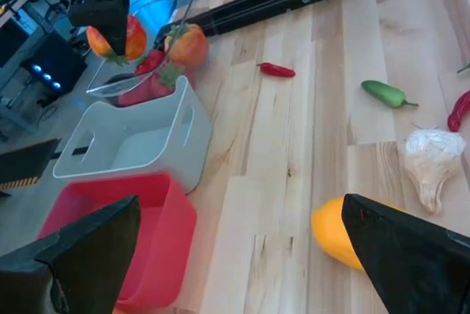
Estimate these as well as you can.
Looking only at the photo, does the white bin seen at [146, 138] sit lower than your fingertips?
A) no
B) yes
A
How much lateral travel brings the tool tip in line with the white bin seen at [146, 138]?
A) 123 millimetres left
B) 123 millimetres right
A
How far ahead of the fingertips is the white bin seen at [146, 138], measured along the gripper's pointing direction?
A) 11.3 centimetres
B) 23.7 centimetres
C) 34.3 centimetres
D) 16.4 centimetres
C
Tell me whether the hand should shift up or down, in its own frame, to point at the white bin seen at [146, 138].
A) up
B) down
B
